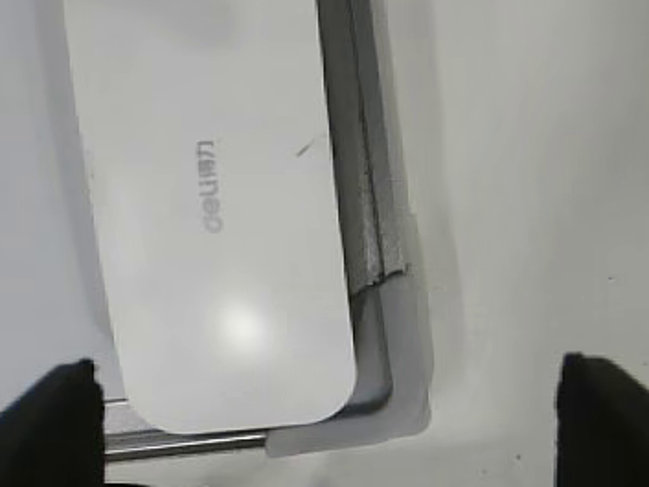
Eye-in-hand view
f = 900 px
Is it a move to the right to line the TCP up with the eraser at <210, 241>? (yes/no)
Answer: No
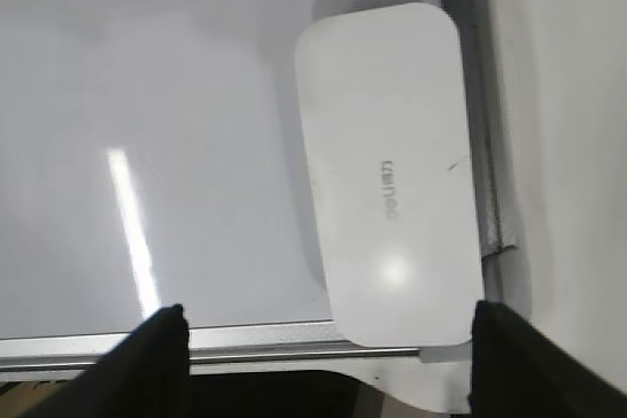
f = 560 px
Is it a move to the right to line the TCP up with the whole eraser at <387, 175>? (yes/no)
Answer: Yes
